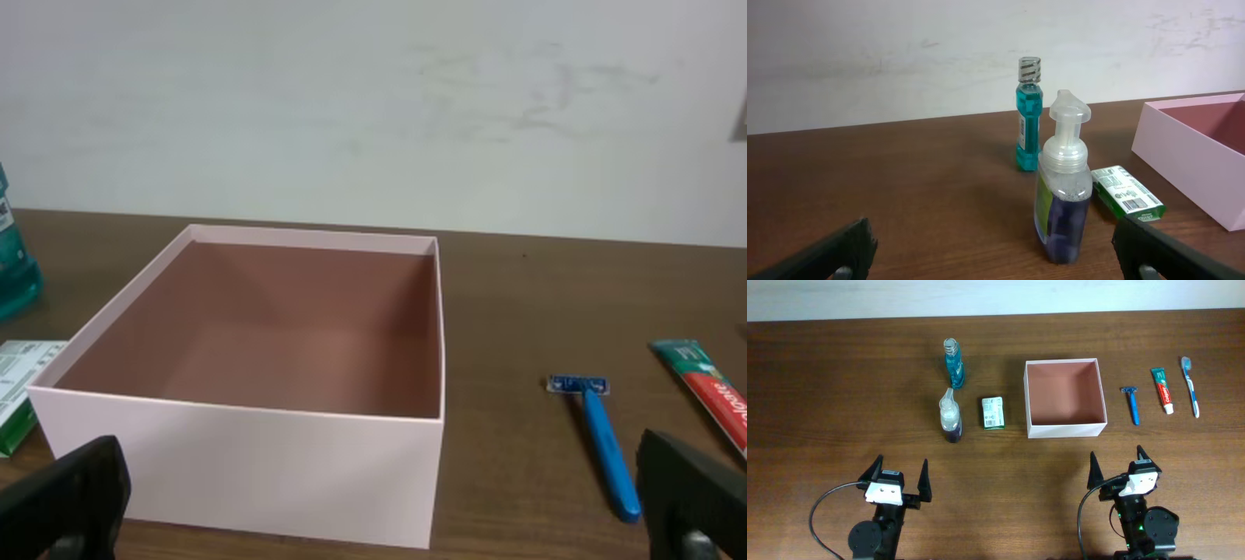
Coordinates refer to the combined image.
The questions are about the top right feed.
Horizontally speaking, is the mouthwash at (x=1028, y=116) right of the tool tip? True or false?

True

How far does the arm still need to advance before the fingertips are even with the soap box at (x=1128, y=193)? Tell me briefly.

That'd be 19.1 centimetres.

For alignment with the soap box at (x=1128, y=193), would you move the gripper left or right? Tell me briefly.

I'm going with right.

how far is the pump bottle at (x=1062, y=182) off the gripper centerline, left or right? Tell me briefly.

That's 6.1 centimetres to the right.

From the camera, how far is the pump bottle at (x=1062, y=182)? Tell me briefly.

It's 23.1 centimetres away.

